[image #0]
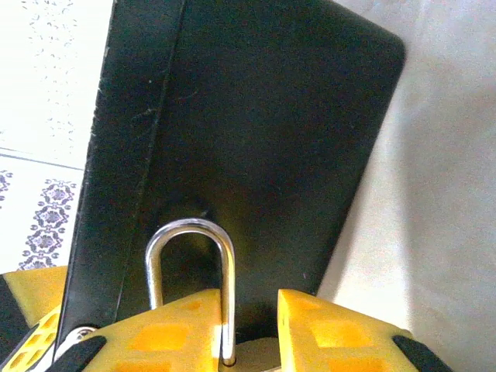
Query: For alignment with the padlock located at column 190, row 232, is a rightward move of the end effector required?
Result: no
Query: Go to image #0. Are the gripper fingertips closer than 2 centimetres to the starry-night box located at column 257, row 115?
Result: no
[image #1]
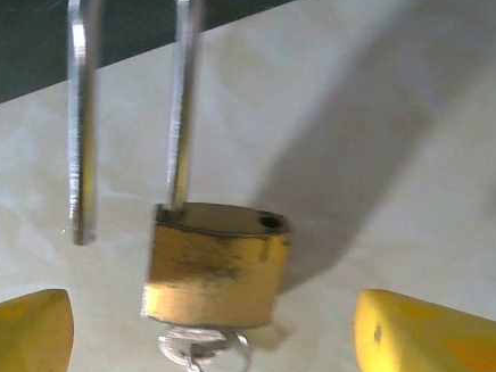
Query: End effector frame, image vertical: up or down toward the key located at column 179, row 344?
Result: down
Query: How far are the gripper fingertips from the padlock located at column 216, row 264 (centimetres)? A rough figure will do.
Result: 1 centimetre
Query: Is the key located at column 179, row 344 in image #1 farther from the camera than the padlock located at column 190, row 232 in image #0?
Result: yes
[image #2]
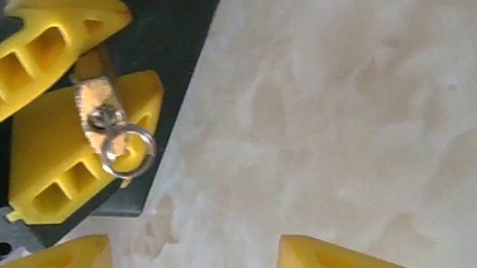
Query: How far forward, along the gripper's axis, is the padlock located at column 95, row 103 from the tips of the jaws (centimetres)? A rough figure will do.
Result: 5 centimetres
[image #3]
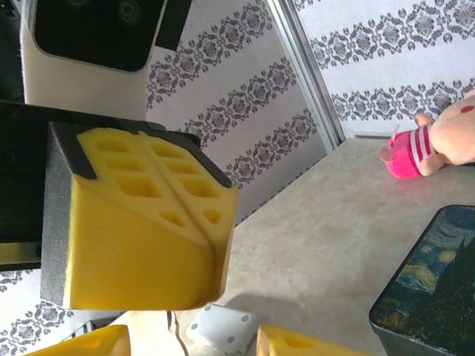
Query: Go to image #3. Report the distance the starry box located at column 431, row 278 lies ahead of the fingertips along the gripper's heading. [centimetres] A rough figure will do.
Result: 19 centimetres
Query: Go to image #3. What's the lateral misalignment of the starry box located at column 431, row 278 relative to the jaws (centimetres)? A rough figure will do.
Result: 23 centimetres to the right
